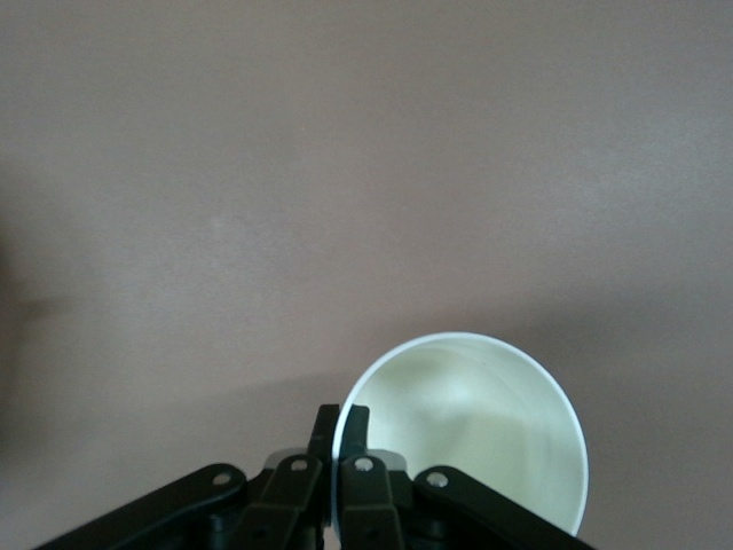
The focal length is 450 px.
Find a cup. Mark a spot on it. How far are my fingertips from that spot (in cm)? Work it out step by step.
Where the fingertips would meet: at (342, 447), depth ≈ 16.4 cm
Cup: at (459, 400), depth ≈ 19.7 cm
Ahead = object depth − fingertip depth = 19.7 − 16.4 = 3.3 cm
Right of the fingertips ≈ 5.0 cm
Down from the fingertips ≈ -0.9 cm
Total distance = √(ahead² + right² + down²) = √(3.3² + 5.0² + (-0.9)²) = 6.1 cm
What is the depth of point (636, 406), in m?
0.27
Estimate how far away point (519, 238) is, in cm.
27.8
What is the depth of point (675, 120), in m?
0.28
